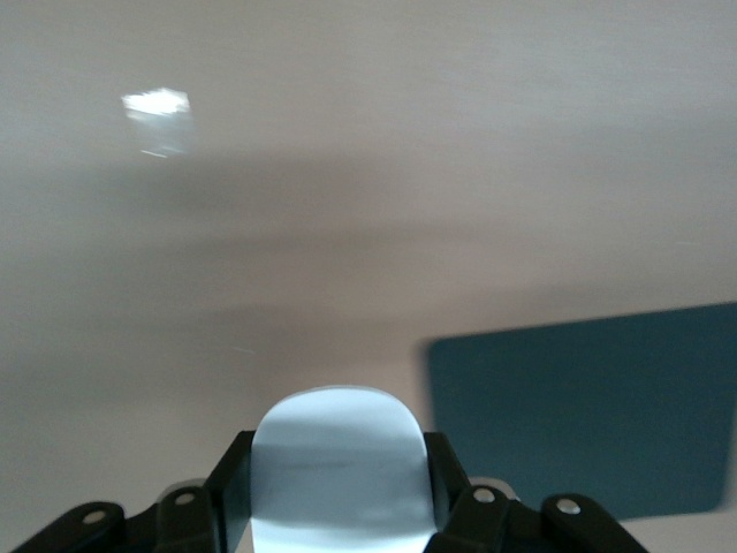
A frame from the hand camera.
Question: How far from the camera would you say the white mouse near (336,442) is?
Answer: 0.136 m.

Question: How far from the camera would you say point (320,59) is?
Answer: 0.223 m.

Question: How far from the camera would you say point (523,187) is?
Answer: 0.245 m.

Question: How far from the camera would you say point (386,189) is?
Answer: 0.245 m.

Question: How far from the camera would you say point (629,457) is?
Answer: 0.307 m.

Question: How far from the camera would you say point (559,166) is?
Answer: 0.240 m.

